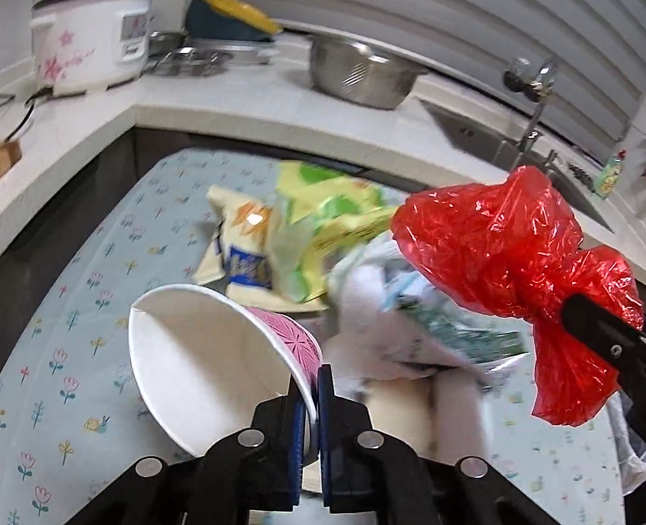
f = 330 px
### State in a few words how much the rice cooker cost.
Can't tell from the photo.

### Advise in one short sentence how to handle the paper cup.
Grip it gently so the thin paper wall isn't crushed.

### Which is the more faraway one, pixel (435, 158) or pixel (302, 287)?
pixel (435, 158)

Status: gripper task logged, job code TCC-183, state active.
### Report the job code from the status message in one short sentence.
The job code is TCC-183.

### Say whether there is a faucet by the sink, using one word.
Yes

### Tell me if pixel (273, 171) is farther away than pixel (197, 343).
yep

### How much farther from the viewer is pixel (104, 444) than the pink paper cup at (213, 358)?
about 0.046 m

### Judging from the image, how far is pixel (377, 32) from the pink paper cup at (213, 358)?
about 1.066 m

